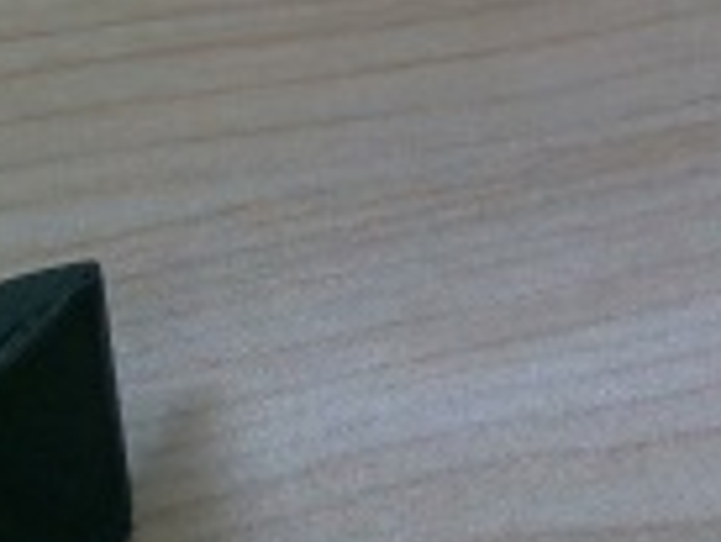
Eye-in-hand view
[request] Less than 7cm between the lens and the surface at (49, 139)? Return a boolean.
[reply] False
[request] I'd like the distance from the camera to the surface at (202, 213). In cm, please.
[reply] Approximately 11.5cm
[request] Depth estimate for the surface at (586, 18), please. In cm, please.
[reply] Approximately 11.7cm
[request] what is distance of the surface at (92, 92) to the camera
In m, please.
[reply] Approximately 0.123m
